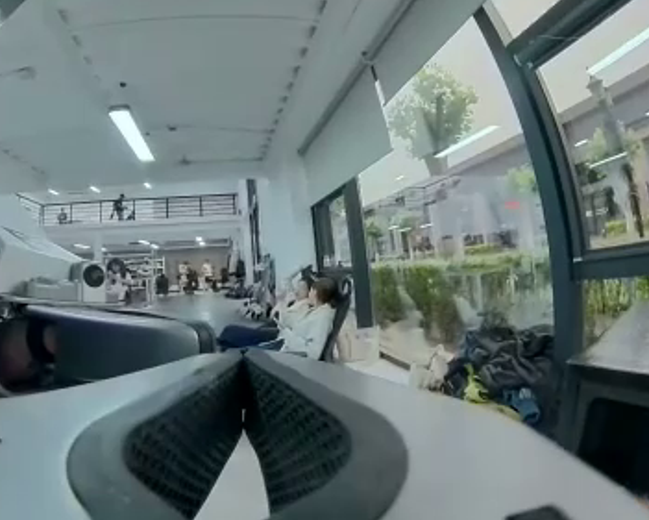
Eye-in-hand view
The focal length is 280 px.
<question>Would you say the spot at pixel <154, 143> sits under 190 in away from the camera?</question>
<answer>Yes.</answer>
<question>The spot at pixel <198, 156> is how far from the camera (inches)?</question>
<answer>127.7</answer>
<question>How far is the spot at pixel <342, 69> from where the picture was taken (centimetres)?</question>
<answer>185.1</answer>
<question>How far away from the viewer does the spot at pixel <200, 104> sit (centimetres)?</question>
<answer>227.0</answer>
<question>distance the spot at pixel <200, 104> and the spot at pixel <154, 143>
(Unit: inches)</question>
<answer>37.2</answer>
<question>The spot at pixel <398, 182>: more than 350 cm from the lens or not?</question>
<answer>No.</answer>
